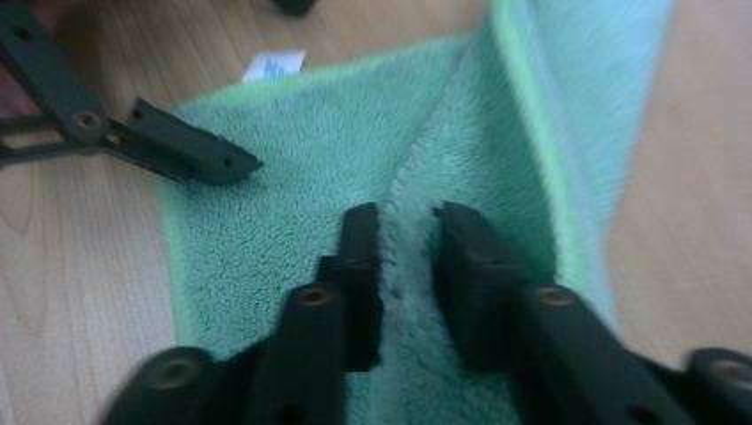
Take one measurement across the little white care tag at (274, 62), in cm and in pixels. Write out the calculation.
Physical size ≈ 2.4 cm
Opposite edges: (248, 67), (304, 58)
Apparent size = √((304 − 248)² + (67 − 58)²) = 57 px
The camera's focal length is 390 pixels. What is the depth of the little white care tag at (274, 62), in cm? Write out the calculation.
Depth = focal length × physical size / apparent size = 390 × 2.4 / 57 = 16.4 cm
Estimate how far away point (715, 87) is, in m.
0.145
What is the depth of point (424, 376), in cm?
8.9
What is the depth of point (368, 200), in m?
0.124
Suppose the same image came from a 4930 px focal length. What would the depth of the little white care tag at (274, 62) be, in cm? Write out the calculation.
Depth = focal length × physical size / apparent size = 4930 × 2.4 / 57 = 207.6 cm
